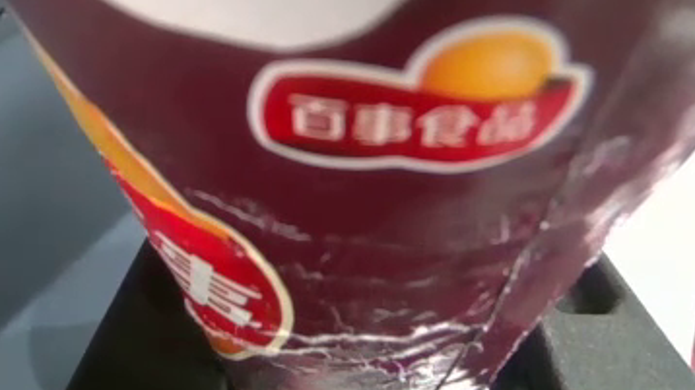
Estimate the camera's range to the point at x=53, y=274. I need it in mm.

265

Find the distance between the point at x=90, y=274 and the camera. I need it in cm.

26.8

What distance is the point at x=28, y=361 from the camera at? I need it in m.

0.238

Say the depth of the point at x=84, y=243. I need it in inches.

11.0

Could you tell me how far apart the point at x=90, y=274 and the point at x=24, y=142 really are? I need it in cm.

9.6

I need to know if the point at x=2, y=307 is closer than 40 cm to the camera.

yes

